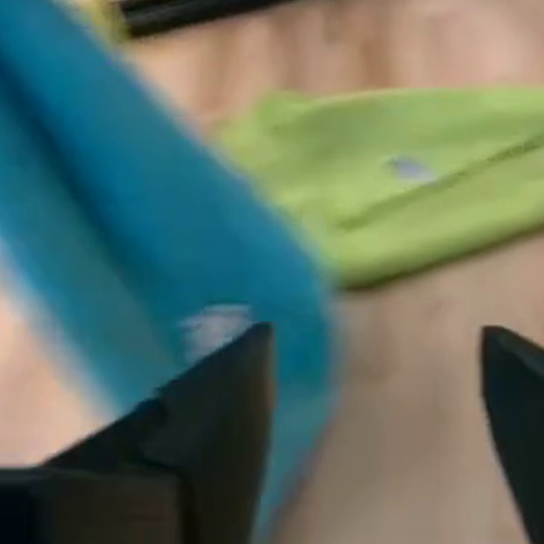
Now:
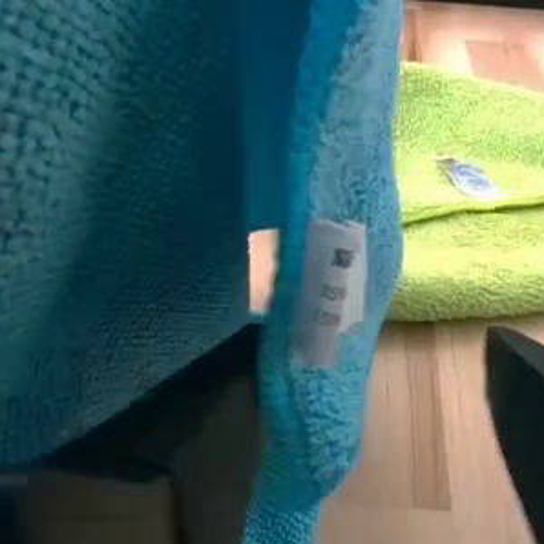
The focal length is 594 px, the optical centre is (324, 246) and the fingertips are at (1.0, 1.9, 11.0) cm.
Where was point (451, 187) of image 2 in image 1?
[395, 180]
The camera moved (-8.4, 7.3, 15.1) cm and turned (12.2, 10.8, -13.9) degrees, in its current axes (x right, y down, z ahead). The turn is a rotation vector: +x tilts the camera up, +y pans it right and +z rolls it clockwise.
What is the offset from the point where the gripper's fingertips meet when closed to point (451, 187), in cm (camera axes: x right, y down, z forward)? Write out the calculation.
Same point in image 1: (395, 180)
Lens distortion: small
Without the rotation = (395, 180) rotated by (-12.2, -10.8, 13.9) degrees = (282, 311)
Disparity in x = 282 - 451 = -169 px
Pixels from centre = 282 - 324 = -42 px
Depth = (focal length * move right - pixels from centre * move ahead) / disparity = (594 * (-8.4) - (-42) * 15.1) / (-169) = (-4989.6 - (-634.2)) / (-169) = -4355.4 / (-169) = 25.8 cm
Right of the camera = (x - centre x) * depth / focal length = (451 - 324) * 25.8 / 594 = 5.5 cm
Down from the camera = (y - centre y) * depth / focal length = (187 - 246) * 25.8 / 594 = -2.6 cm
From the fingertips = (right, down, depth) - fingertips = (5.5, -2.6, 25.8) - (1.0, 1.9, 11.0) = (4.5, -4.5, 14.8) cm
If I closed now, would that point be between the fingertips? no
